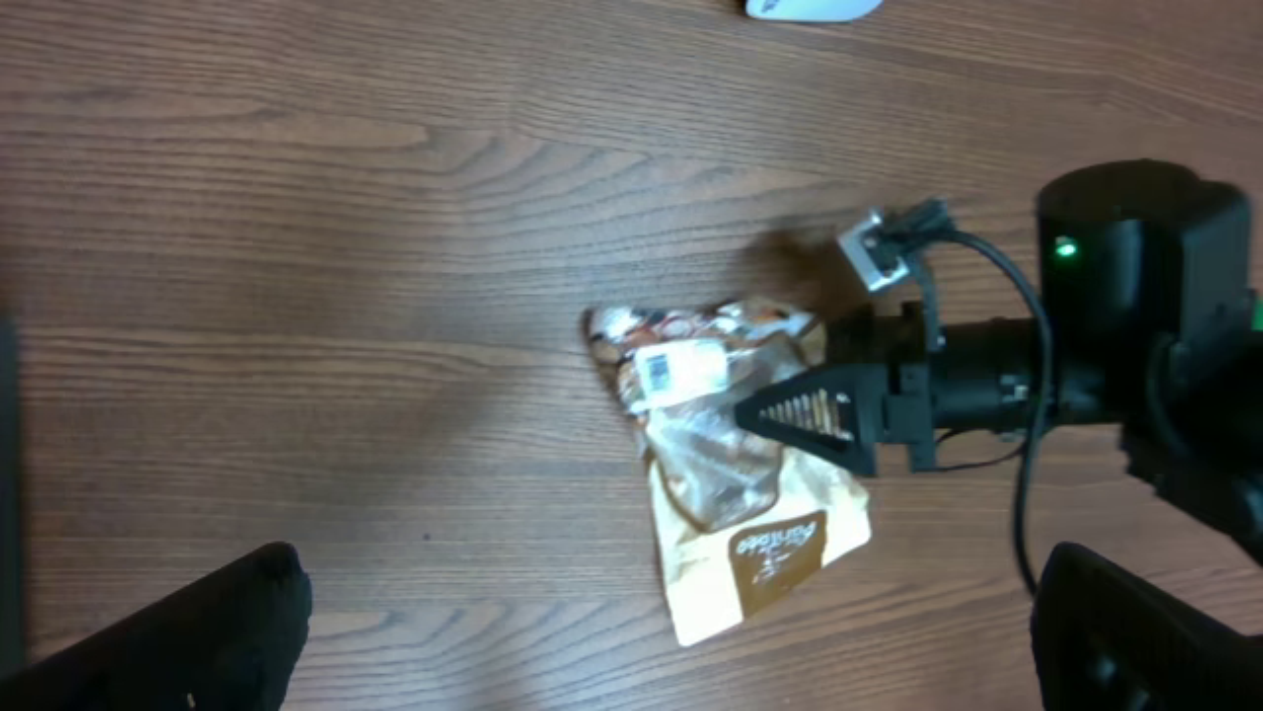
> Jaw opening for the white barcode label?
Looks like 3.5 cm.
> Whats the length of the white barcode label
It's about 5.5 cm long.
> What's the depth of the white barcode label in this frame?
Approximately 38.8 cm.
